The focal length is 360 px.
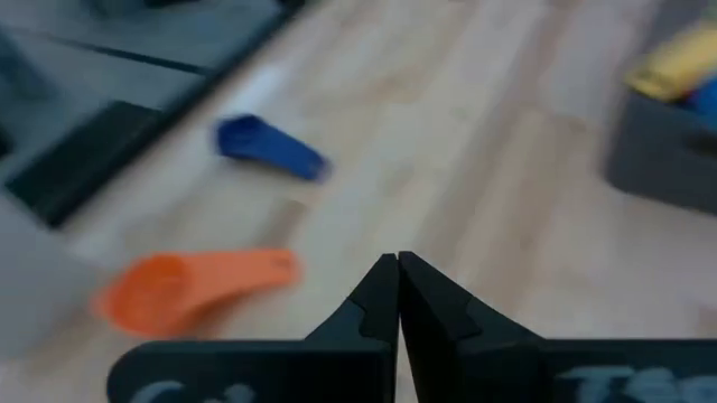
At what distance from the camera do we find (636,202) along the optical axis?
0.26 meters

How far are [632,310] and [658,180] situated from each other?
0.10m

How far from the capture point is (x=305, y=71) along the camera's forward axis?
0.44 metres

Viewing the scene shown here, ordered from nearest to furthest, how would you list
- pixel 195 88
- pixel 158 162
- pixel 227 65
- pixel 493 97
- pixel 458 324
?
1. pixel 458 324
2. pixel 493 97
3. pixel 158 162
4. pixel 195 88
5. pixel 227 65

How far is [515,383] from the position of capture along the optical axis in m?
0.04

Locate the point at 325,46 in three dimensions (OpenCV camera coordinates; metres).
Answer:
(-0.048, -0.207, 0.472)

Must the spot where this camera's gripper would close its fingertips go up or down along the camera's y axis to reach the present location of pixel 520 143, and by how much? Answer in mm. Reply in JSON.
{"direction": "up", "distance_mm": 72}

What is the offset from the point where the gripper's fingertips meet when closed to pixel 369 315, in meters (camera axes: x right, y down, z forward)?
(-0.009, 0.001, -0.043)

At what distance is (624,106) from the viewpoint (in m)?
0.32

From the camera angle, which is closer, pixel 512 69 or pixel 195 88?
pixel 512 69

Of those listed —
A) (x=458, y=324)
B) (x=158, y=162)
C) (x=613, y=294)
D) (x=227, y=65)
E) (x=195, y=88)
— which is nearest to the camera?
(x=458, y=324)

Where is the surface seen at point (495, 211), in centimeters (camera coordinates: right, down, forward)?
(10.2, 0.4, 27.6)

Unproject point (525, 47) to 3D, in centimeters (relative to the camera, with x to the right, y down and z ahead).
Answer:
(17.9, -17.2, 39.3)

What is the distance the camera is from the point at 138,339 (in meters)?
0.27

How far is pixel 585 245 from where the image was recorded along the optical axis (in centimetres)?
24.6

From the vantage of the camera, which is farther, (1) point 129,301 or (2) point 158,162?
(2) point 158,162

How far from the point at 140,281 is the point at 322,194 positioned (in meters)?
0.15

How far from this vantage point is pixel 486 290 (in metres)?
0.24

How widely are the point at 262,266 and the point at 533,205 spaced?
0.680ft

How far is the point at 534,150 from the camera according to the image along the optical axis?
1.000ft

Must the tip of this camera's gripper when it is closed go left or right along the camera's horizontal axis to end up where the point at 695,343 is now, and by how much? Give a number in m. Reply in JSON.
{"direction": "right", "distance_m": 0.022}

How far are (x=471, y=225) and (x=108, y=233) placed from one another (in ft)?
1.07

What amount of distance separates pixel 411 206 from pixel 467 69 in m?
0.19

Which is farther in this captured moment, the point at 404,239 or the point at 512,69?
the point at 512,69

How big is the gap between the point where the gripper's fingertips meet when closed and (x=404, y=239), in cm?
16.8

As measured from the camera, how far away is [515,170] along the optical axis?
295mm

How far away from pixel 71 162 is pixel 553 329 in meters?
0.48
